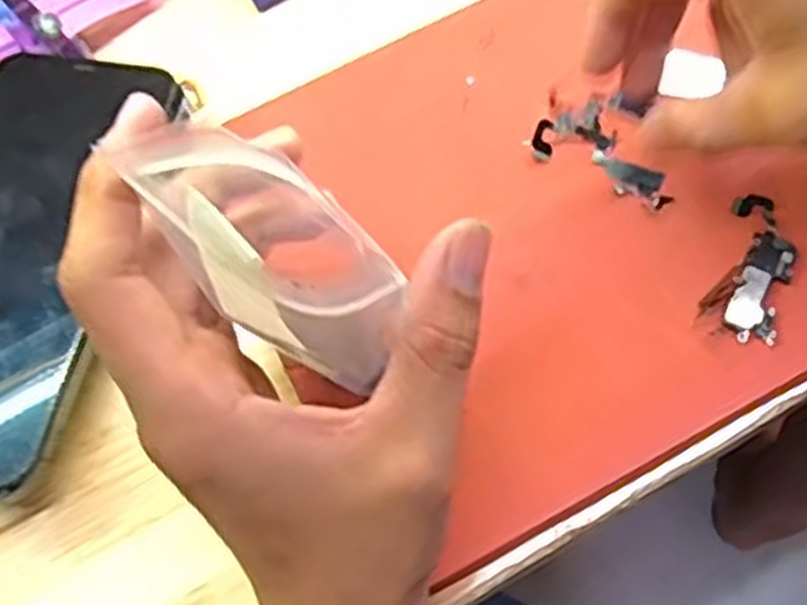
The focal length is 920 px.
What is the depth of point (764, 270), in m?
0.319
